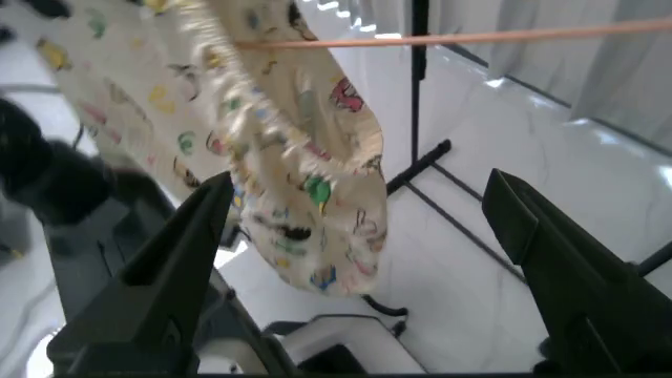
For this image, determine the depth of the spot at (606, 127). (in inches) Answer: The depth is 52 inches.
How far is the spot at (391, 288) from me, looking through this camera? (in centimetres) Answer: The camera is 113 centimetres from the spot at (391, 288).
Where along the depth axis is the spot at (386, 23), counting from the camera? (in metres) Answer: 1.90 metres or so.
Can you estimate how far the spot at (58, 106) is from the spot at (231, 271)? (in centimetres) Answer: They're about 171 centimetres apart.
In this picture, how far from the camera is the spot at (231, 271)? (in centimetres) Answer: About 128 centimetres from the camera.
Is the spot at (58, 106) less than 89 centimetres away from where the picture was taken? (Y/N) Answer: N.
